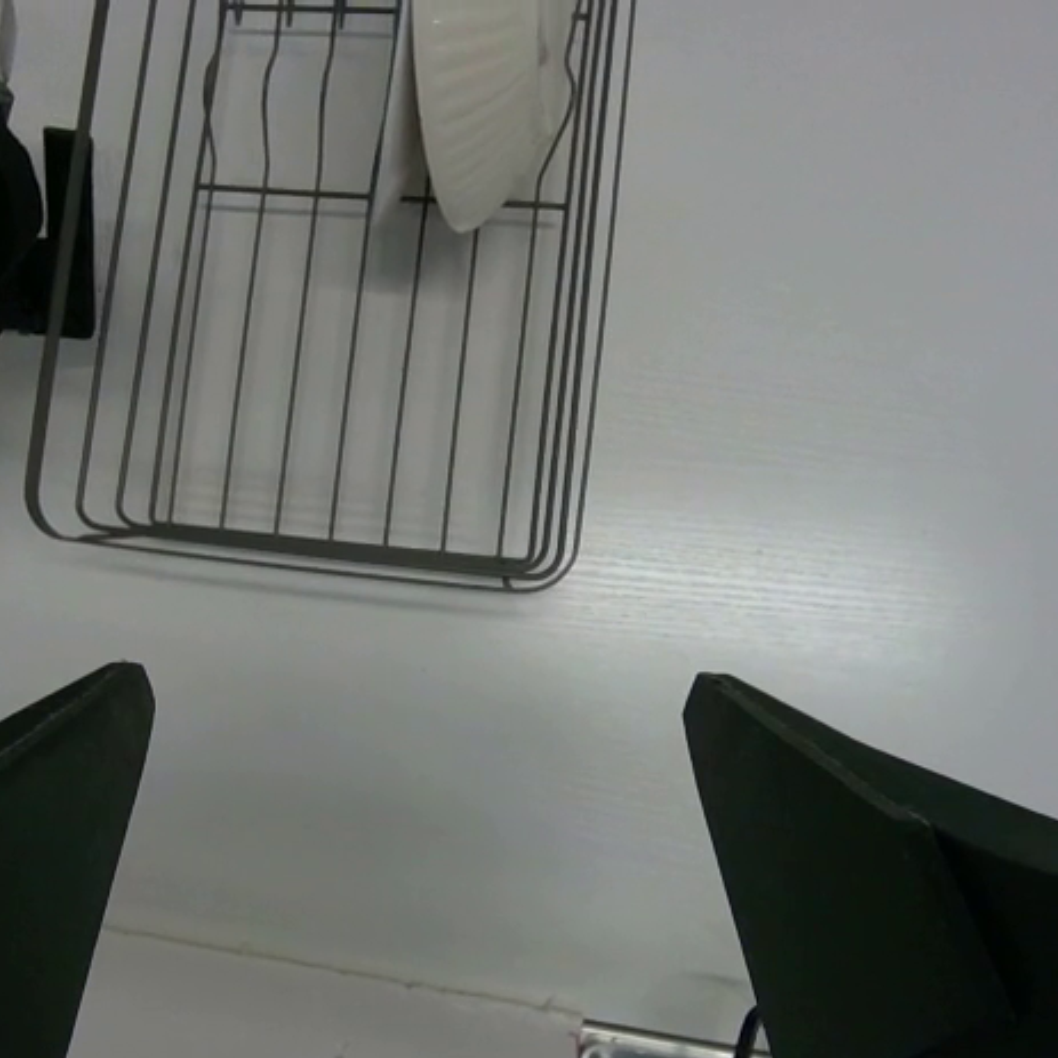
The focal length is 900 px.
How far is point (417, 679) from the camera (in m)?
0.49
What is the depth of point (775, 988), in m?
0.11
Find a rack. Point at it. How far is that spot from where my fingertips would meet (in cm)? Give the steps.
Where the fingertips would meet: pixel (411, 690), depth ≈ 14.9 cm
Rack: pixel (311, 387), depth ≈ 50.7 cm
Forward = object depth - fingertip depth = 50.7 - 14.9 = 35.8 cm
Right of the fingertips ≈ -6.3 cm
Down from the fingertips ≈ -11.9 cm
Total distance = sqrt(forward^2 + right^2 + down^2) = sqrt(35.8^2 + (-6.3)^2 + (-11.9)^2) = 38.2 cm
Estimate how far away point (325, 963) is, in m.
0.48
